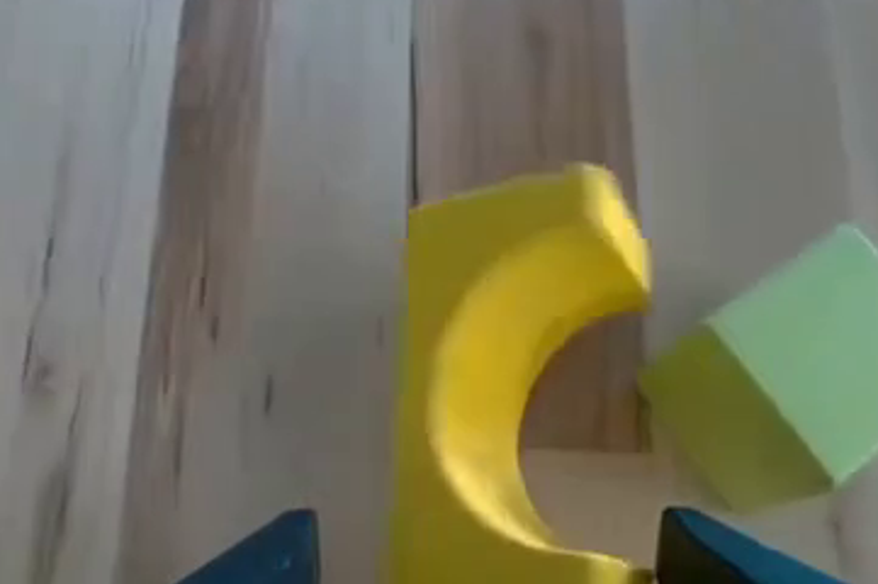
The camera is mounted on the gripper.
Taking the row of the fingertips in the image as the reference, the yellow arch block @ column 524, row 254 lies above it.
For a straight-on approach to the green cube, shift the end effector 5 cm to the right and 2 cm up.
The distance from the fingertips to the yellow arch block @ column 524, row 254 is 4 cm.
